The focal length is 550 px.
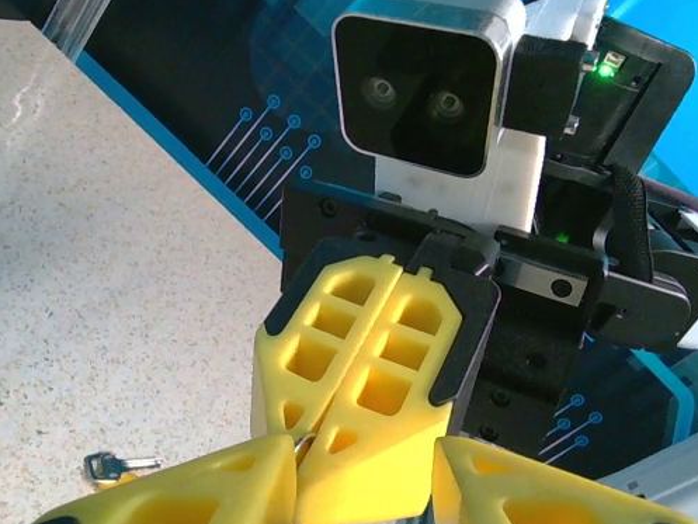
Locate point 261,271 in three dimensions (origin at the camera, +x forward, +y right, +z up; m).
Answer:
(0.668, -0.106, -0.012)

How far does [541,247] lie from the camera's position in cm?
16.3

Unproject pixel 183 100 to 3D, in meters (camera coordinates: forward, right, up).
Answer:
(0.747, -0.226, 0.220)

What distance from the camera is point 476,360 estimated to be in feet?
0.434

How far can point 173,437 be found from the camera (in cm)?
42.8

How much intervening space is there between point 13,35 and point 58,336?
17.02 inches

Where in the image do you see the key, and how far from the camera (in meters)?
(118, 467), 0.377 meters

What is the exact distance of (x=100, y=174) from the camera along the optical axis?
0.584 metres

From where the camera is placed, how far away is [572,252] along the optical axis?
159 mm

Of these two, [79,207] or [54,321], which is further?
[79,207]

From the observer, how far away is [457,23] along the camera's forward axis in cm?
12.1

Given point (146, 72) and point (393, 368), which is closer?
point (393, 368)

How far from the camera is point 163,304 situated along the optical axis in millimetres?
518

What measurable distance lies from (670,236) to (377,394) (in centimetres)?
21.1

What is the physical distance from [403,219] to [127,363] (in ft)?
1.166

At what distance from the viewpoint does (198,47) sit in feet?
2.351

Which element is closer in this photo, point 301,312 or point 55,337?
point 301,312

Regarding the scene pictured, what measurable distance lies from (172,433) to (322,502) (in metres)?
0.354
